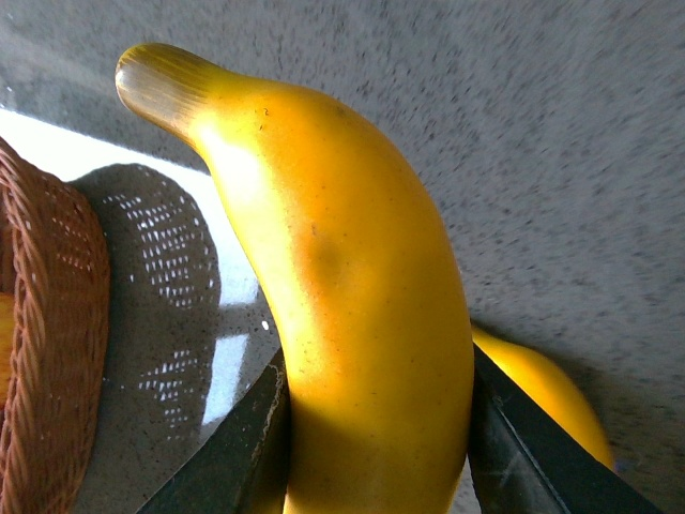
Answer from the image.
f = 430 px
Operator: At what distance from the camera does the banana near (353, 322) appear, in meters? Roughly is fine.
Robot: 0.07 meters
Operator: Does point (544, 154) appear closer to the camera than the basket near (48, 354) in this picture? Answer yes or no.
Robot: yes
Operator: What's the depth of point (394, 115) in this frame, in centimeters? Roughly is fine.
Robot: 22 centimeters
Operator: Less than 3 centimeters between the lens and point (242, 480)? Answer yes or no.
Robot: no
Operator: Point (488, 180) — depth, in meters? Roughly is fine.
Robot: 0.20 meters
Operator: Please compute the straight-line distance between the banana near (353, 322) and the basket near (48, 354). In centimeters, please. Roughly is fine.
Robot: 23 centimeters
